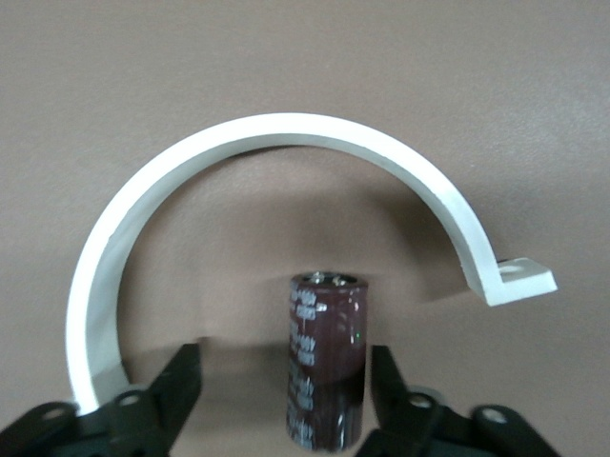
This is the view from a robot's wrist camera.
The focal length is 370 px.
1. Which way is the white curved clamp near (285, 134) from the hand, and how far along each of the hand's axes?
0.1 in right; 3.9 in up; 1.0 in back
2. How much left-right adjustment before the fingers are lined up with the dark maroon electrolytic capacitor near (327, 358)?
0.7 in right
